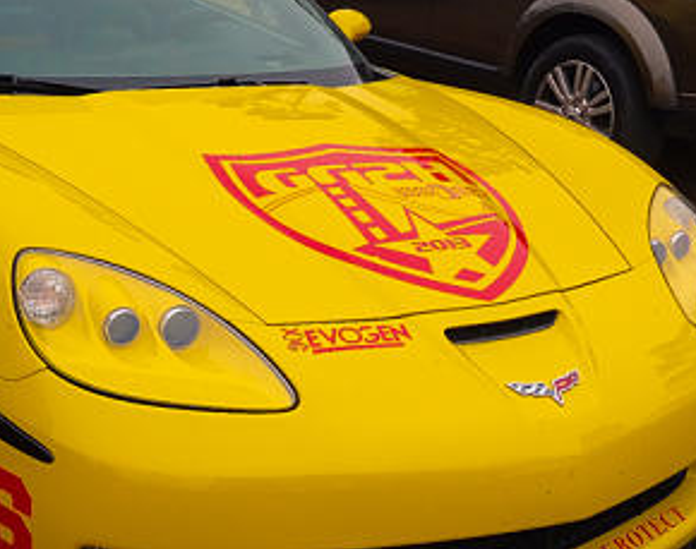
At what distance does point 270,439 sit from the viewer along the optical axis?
1698 millimetres

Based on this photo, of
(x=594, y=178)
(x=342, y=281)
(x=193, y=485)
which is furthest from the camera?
(x=594, y=178)

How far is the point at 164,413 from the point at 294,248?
0.47 meters

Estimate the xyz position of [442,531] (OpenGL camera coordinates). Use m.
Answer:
(0.16, -0.43, -1.77)

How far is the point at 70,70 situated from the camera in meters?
2.68

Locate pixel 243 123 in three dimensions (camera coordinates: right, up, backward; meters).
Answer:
(-0.26, 0.37, -2.50)

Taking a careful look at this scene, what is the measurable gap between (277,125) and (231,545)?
1155mm

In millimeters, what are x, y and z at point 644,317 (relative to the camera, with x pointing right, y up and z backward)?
(603, -86, -2157)

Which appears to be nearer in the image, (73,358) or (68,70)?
(73,358)

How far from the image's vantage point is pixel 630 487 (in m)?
1.95

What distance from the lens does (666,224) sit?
2.53 m

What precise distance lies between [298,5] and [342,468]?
2034mm

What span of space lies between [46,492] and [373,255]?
76 cm

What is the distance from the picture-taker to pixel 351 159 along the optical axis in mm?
2409

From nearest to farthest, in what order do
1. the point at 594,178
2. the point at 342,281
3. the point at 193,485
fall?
the point at 193,485 < the point at 342,281 < the point at 594,178

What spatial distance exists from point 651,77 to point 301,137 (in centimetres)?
265

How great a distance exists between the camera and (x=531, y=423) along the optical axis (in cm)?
184

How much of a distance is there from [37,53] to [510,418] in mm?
1649

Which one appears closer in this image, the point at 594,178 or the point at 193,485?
the point at 193,485

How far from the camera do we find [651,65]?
4.61 meters

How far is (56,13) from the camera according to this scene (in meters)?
2.83

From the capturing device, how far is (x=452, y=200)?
2.33 m
